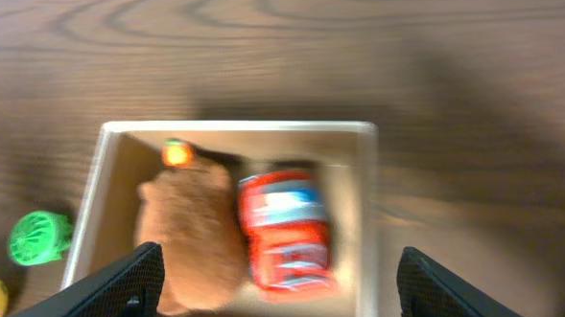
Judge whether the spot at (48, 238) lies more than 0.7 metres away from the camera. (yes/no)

no

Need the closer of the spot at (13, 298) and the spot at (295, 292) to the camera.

Pretty sure it's the spot at (295, 292).

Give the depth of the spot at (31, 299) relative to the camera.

I'd estimate 0.31 metres.

